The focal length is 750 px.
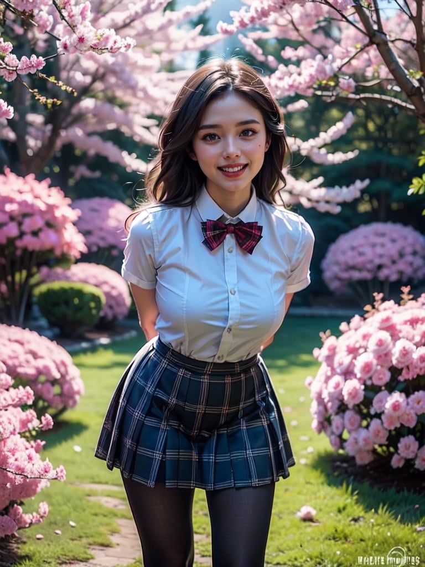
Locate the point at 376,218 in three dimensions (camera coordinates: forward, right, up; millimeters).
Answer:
(15500, 3398, 1347)

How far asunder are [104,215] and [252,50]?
5799 millimetres

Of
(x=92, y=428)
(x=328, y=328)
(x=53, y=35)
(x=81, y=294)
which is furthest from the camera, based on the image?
(x=328, y=328)

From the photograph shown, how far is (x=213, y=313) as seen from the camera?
211cm

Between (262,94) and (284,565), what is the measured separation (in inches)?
83.2

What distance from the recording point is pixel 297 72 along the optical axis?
15.9ft

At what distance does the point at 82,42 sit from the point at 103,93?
41.1 feet

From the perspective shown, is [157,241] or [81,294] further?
[81,294]

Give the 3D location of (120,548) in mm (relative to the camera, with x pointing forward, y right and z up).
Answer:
(3516, -433, -1244)

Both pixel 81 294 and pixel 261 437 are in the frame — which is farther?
pixel 81 294

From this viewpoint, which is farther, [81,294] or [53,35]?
[81,294]

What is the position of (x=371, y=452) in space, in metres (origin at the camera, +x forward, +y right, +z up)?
(4.24, 0.90, -0.96)

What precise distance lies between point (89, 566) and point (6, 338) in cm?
209

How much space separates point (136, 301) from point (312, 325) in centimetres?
953

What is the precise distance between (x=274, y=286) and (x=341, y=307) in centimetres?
1184

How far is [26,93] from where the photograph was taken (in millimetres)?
10234

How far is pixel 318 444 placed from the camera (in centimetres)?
526

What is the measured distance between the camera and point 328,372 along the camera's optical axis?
4520 millimetres

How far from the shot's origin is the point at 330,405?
4.36 metres

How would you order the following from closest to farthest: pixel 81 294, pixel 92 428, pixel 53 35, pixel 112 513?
pixel 53 35 → pixel 112 513 → pixel 92 428 → pixel 81 294

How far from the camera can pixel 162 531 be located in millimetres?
2160

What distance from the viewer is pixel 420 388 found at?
403cm

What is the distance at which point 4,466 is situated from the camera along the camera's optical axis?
3057mm
